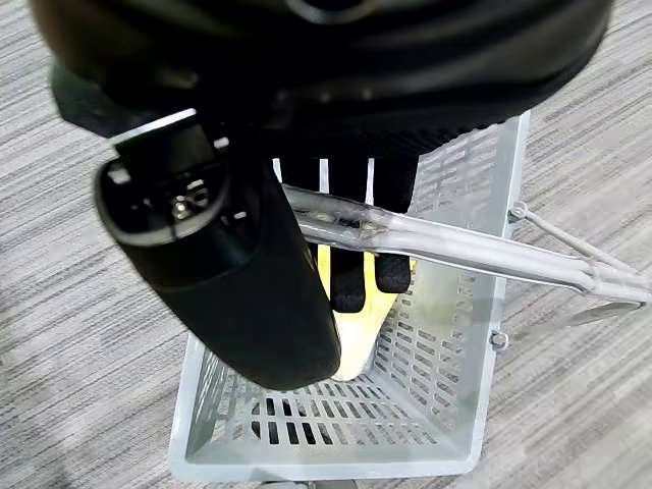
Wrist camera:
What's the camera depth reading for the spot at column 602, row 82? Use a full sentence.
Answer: From where the picture was taken, the spot at column 602, row 82 is about 78.7 centimeters away.
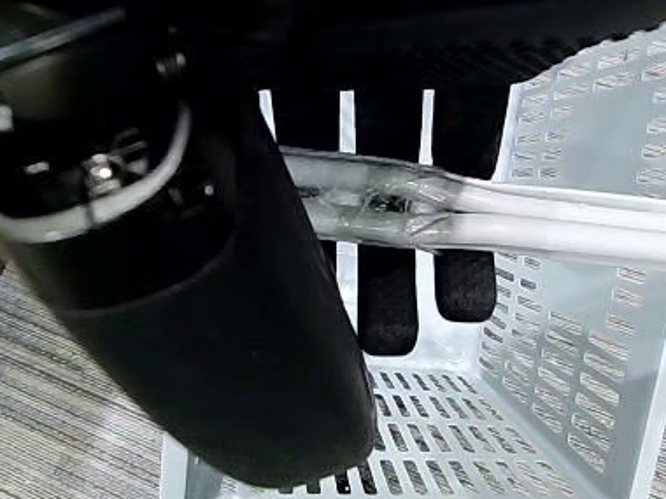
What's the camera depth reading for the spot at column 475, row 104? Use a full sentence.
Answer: From where the picture was taken, the spot at column 475, row 104 is about 10.9 centimeters away.
